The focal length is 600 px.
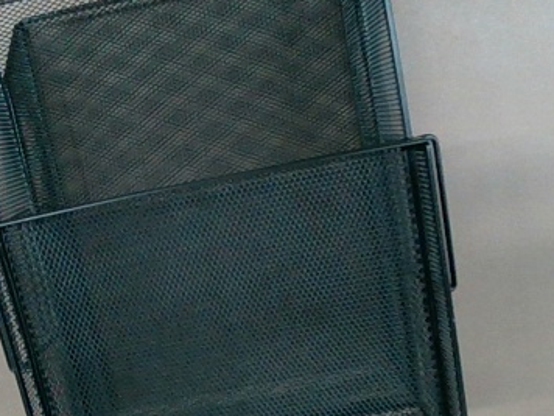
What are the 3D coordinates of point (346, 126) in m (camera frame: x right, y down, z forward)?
(0.051, -0.061, 0.469)

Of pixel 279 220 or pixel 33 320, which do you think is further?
pixel 279 220

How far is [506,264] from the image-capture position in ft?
1.62

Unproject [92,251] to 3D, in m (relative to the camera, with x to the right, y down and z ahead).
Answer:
(-0.146, 0.034, 0.462)

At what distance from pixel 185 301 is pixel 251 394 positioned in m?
0.09

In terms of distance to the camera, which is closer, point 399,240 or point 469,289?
point 399,240

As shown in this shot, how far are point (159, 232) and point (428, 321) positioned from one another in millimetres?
210

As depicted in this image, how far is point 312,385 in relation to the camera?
482mm

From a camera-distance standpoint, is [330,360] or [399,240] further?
[330,360]

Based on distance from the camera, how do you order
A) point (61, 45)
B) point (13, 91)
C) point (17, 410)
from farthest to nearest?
point (17, 410) → point (61, 45) → point (13, 91)

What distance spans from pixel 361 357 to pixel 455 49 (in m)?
0.25

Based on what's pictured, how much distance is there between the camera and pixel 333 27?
457mm

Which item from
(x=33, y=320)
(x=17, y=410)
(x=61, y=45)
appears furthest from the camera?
(x=17, y=410)

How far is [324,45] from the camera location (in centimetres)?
45.9

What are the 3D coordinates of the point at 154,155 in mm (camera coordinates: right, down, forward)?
(-94, -41, 458)

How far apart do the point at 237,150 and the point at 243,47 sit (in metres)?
0.08

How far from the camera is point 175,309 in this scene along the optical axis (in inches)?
18.66

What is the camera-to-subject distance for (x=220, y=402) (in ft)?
1.58

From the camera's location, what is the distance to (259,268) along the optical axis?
1.560ft

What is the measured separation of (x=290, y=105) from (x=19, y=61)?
0.20m

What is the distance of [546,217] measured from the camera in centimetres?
49.1

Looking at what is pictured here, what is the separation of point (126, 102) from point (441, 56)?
237mm

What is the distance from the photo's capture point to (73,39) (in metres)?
0.44
